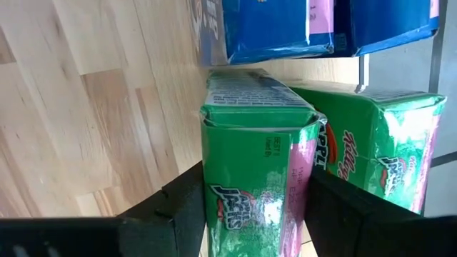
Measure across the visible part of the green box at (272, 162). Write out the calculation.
Real span ≈ 3.8 cm
Edges: (203, 162), (312, 162)
Span in pixels = 312 − 203 = 109 px
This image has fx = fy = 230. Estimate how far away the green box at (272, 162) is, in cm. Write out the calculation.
Distance = focal length × real span / span in pixels = 230 × 3.8 / 109 = 8.0 cm
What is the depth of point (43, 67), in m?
0.206
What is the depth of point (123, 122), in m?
0.236
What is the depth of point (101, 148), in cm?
23.7
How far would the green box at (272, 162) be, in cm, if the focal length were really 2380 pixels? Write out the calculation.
Distance = focal length × real span / span in pixels = 2380 × 3.8 / 109 = 83.0 cm
